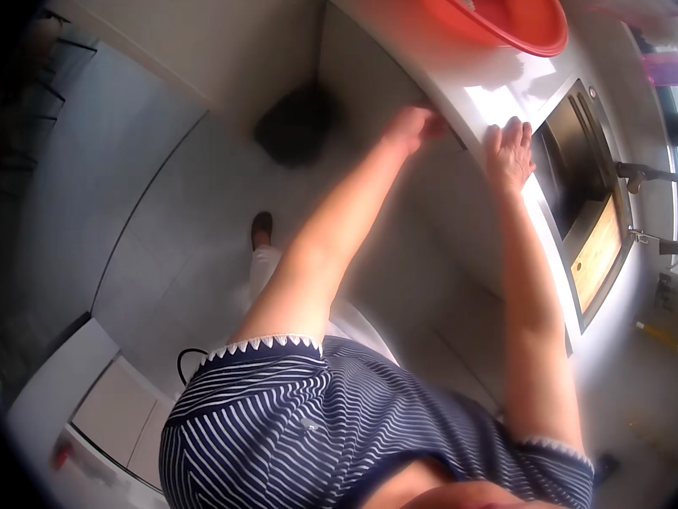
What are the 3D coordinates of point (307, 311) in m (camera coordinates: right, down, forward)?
(-0.028, 0.049, 0.222)

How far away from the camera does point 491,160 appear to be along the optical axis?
0.34 meters

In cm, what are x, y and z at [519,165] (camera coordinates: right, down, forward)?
(27.9, -13.8, 31.8)

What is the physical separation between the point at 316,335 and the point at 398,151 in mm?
273

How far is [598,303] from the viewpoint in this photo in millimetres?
489

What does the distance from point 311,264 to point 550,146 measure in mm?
776

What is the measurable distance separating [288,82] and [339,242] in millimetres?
666

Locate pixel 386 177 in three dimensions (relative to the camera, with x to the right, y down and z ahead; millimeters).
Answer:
(64, -106, 344)

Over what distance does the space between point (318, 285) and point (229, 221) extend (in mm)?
1004

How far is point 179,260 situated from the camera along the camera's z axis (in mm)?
1058

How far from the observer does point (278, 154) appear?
0.96 meters

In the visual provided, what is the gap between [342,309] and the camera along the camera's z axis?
781 millimetres

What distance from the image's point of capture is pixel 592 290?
1.625 feet

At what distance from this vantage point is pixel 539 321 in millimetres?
218

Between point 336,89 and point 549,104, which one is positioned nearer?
point 549,104

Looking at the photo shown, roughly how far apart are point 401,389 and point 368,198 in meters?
0.23

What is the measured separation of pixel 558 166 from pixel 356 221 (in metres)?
0.72

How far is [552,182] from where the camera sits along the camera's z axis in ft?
1.86

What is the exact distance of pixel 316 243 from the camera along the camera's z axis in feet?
0.92
